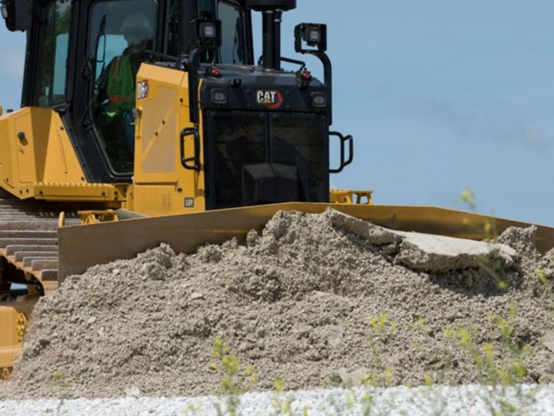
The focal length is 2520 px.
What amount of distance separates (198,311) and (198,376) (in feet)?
3.64

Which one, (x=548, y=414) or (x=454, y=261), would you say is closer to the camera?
(x=548, y=414)

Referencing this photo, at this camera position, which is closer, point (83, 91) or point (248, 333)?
point (248, 333)

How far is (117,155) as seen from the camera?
74.3 ft

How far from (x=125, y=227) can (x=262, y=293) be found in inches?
57.9

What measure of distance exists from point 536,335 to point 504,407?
9919 millimetres

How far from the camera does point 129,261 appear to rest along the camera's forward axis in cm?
1850

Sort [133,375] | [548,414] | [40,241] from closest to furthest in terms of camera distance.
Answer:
1. [548,414]
2. [133,375]
3. [40,241]

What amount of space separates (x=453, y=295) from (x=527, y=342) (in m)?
0.66

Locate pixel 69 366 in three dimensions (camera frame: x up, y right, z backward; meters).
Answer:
(-1.08, -1.41, -17.15)

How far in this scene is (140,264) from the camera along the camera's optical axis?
18372 millimetres

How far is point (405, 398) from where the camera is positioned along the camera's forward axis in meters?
11.4

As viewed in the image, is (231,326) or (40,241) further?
(40,241)

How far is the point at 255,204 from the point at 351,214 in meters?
1.85

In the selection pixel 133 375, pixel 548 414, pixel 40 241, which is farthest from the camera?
pixel 40 241

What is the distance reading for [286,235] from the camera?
18549 mm

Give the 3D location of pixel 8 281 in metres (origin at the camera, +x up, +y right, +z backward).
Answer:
(-0.69, -2.54, -23.92)

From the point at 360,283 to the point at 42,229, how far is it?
167 inches

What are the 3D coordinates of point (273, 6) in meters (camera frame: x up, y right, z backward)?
(1.80, -0.03, -22.55)

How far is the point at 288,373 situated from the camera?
16.0 metres

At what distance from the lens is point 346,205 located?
19059 mm

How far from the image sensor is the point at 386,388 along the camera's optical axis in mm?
12901

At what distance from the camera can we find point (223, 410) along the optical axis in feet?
39.1
